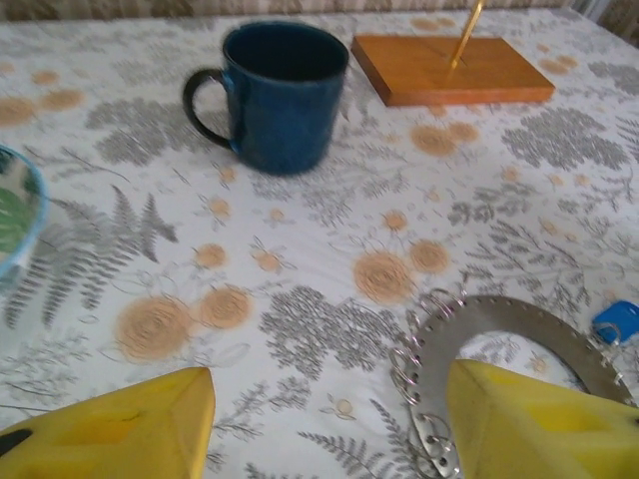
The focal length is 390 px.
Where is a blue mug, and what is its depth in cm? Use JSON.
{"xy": [301, 54], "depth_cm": 30.3}
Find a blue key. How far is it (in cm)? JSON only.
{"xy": [617, 323], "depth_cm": 25.8}
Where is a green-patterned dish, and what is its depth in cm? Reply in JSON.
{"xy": [23, 190], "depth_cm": 21.9}
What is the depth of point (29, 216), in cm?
22.5
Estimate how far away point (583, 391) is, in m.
0.236
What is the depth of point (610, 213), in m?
0.345
